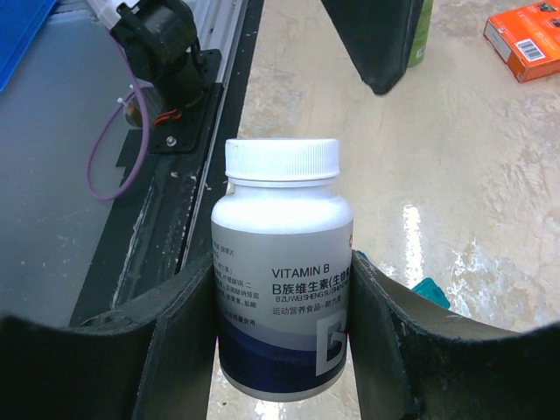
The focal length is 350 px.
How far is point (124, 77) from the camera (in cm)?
55.9
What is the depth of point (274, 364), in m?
0.109
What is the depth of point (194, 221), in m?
0.410
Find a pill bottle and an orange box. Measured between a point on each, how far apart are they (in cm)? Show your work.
Pill bottle: at (283, 227), depth ≈ 10.0 cm
Orange box: at (523, 34), depth ≈ 40.5 cm
Difference in the image plane ≈ 35.7 cm
Depth difference = 40.5 − 10.0 = 30.5 cm
Distance = √(difference in the image plane² + depth difference²) = √(35.7² + 30.5²) = 47.0 cm
